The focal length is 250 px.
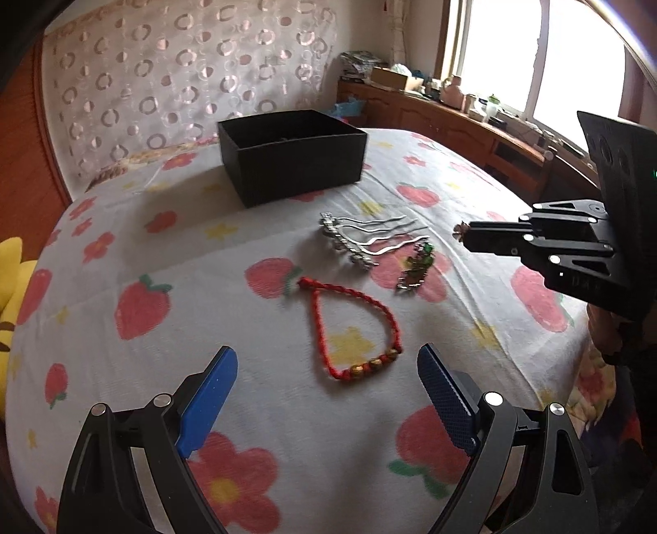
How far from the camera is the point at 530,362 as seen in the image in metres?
0.13

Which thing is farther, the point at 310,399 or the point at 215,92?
the point at 215,92

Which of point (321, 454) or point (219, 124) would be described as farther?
point (219, 124)

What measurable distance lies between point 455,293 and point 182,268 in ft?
0.65

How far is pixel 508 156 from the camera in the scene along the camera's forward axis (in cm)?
92.7

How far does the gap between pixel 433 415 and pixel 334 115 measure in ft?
6.37

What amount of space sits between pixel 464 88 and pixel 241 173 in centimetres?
180.9

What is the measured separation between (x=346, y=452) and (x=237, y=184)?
0.23 meters

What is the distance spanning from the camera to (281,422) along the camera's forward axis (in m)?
0.10

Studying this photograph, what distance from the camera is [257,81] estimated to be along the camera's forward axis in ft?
4.81

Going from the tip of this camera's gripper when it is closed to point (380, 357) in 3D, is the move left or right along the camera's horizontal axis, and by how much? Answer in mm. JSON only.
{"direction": "right", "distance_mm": 28}

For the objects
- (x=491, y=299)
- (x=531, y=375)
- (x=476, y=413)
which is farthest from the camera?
(x=491, y=299)

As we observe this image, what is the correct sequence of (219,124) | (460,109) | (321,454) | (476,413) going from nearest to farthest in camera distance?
1. (476,413)
2. (321,454)
3. (219,124)
4. (460,109)

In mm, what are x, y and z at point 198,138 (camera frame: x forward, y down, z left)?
(1586, -1117, 1024)

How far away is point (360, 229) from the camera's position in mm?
201

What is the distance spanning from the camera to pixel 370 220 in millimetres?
211

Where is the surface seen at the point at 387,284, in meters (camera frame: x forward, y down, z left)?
(0.164, 0.004, -0.039)

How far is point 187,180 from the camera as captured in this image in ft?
0.82

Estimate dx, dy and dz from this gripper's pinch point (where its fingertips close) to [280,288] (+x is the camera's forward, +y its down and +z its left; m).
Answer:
(0.026, -0.029, 0.030)

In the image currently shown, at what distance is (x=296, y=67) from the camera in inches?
58.40

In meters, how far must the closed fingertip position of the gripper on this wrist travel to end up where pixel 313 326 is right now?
0.01

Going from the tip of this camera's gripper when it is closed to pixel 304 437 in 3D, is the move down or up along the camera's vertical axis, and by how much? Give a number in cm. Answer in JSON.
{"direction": "down", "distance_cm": 3.8}

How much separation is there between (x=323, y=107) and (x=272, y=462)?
7.848 ft

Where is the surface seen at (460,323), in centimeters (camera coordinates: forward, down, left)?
(14.7, 2.9, -8.6)

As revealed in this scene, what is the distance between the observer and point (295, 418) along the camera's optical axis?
0.11 metres

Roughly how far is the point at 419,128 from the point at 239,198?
1565 millimetres

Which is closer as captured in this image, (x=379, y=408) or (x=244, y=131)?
(x=379, y=408)
